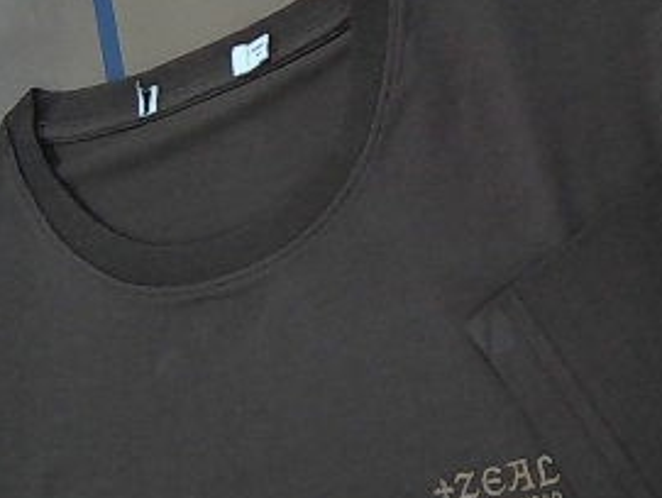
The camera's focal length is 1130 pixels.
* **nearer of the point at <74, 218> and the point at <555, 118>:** The point at <555, 118>.
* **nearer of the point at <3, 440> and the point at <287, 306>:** The point at <287, 306>.
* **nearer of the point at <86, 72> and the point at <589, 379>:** The point at <589, 379>.
